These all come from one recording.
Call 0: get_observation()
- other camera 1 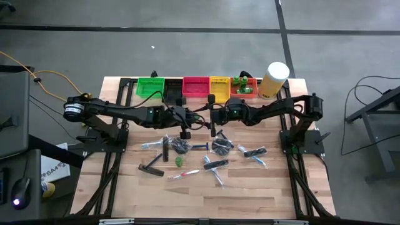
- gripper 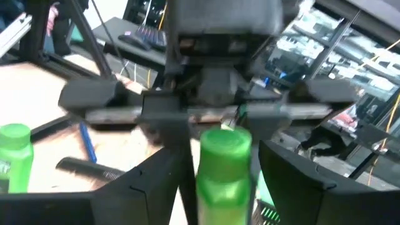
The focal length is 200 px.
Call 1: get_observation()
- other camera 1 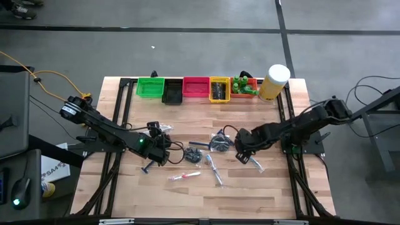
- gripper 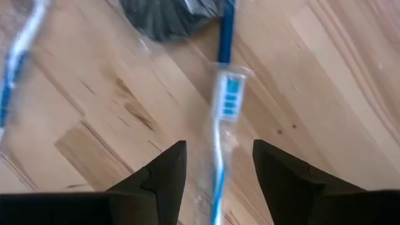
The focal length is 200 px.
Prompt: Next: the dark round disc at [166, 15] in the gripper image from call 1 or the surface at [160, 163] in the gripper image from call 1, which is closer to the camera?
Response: The surface at [160, 163] in the gripper image from call 1, I think.

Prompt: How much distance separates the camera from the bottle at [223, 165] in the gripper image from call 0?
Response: Maybe 8.2 cm.

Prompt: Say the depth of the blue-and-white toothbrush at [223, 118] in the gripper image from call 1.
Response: Looks like 16.4 cm.

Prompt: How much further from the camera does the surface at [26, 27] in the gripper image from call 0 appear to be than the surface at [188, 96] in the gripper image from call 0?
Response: Looks like 30.3 cm.

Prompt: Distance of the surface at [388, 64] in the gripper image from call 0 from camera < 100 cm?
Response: no

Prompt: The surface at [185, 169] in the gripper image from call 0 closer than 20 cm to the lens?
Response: yes

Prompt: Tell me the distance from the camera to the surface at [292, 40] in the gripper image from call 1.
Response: Around 15.2 cm.

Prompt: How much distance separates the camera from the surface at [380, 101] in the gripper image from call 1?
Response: Maybe 15.5 cm.

